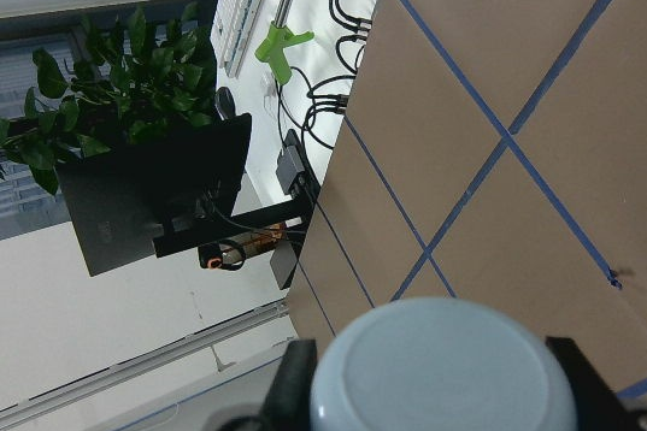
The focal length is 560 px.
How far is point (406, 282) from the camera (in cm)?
79.3
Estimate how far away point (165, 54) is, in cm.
276.4
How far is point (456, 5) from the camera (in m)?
0.55
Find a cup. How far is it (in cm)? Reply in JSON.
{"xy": [440, 382], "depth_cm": 12.3}
